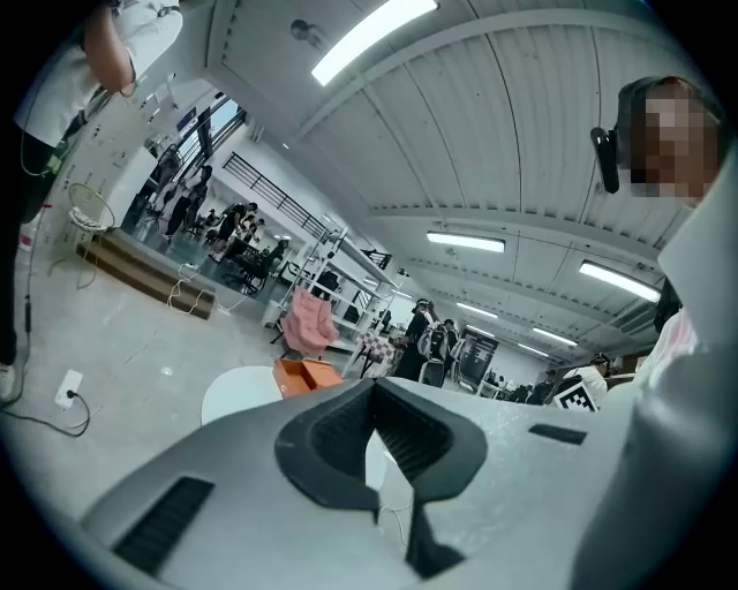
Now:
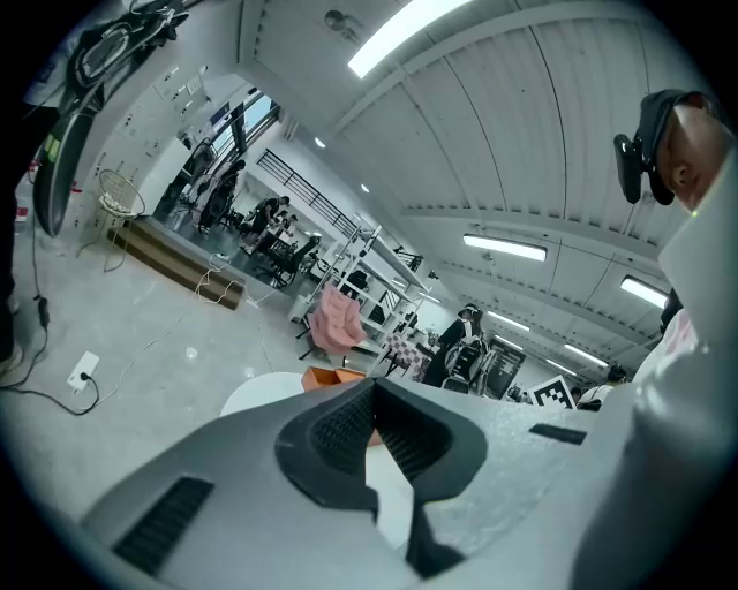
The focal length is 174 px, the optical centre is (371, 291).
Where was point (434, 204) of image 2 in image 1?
[398, 204]
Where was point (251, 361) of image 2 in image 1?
[228, 368]
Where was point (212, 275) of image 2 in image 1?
[183, 286]
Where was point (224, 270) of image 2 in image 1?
[194, 279]
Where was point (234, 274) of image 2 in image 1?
[204, 283]
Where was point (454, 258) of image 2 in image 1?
[421, 255]
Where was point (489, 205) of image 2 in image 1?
[449, 203]
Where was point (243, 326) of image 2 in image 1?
[217, 335]
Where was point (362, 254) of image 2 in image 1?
[330, 255]
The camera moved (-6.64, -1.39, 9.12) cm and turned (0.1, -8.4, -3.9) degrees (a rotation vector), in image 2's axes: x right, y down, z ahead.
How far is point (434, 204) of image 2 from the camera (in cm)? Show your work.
Same point in image 1: (398, 204)
Lens distortion: too large to triangulate
Depth by eye ≈ 277.0 cm
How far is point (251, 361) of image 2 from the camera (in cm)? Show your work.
Same point in image 1: (228, 368)
Lens distortion: too large to triangulate
Depth by eye ≈ 131.2 cm
